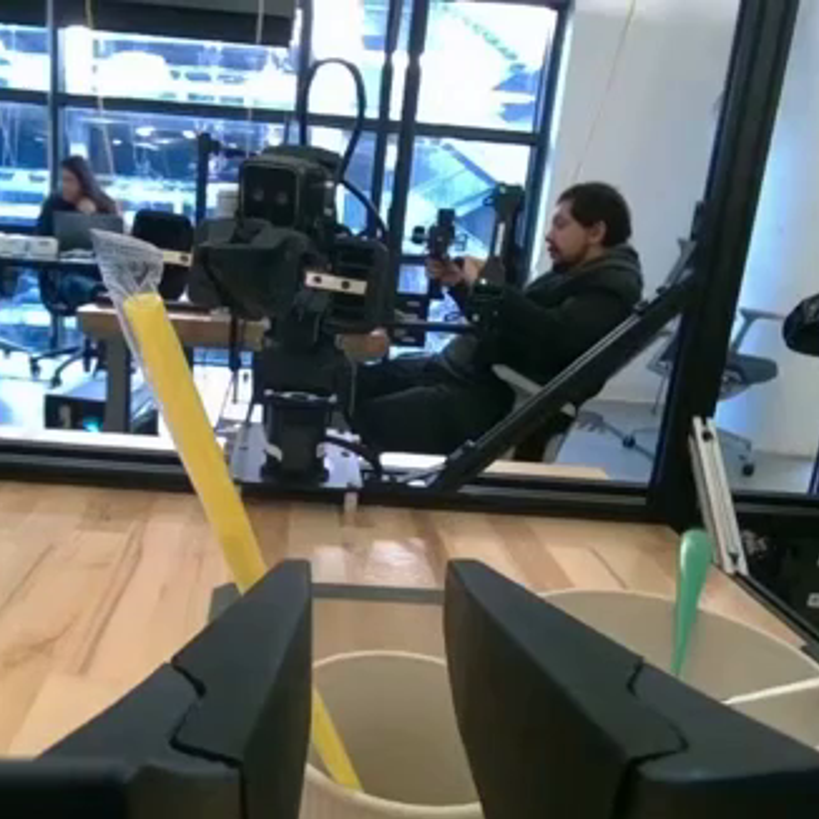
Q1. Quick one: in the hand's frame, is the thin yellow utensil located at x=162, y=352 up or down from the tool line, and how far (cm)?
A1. up 2.5 centimetres

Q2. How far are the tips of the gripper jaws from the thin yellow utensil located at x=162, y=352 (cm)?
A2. 6.2 centimetres

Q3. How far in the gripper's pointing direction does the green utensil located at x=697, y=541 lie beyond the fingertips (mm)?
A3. 317 millimetres

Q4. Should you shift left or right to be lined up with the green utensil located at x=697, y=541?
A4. right

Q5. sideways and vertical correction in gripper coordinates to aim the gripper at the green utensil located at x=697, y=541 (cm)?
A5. right 20.6 centimetres and down 14.3 centimetres

